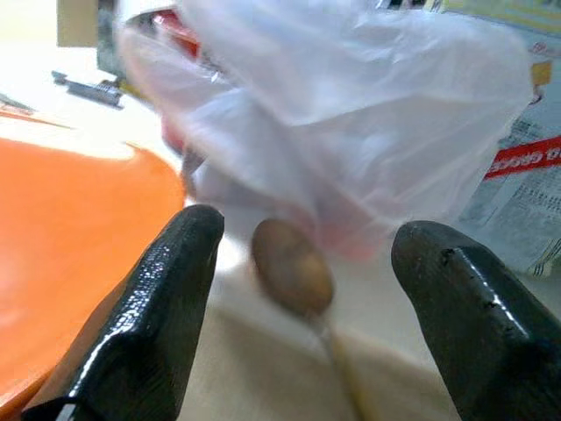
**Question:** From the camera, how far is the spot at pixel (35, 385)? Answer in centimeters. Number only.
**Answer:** 8.6

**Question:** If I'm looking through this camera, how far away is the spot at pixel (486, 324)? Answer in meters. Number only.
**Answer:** 0.061

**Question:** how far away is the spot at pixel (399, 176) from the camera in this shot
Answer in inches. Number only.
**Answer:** 5.9

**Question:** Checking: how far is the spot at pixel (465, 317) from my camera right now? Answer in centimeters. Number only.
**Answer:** 6.7

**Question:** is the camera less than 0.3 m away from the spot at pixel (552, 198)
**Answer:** yes

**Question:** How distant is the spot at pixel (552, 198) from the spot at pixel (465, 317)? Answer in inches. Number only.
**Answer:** 7.5

